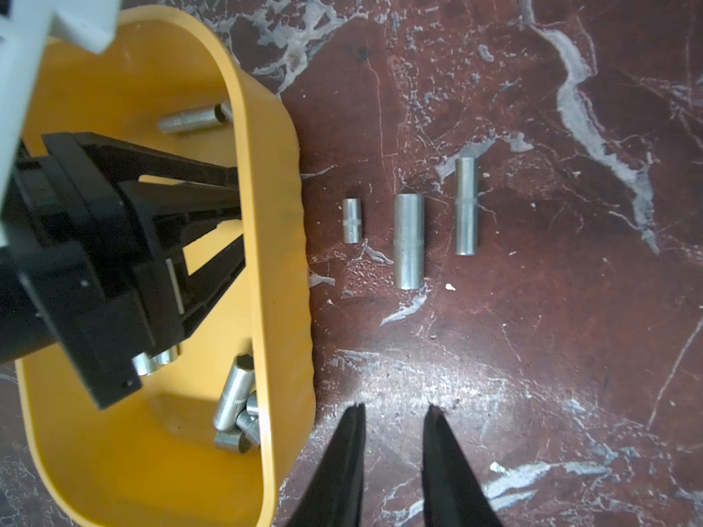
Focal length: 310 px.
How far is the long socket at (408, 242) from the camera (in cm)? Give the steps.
Actual size ≈ 4.8 cm
Edges: (408, 194), (408, 289)
Size in pixels = 289 - 194 = 95 px
Distance from the camera = focal length × actual size / size in pixels = 310 × 4.8 / 95 = 15.7 cm
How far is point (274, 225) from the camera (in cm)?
14.9
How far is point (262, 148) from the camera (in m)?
0.141
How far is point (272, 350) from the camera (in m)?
0.143
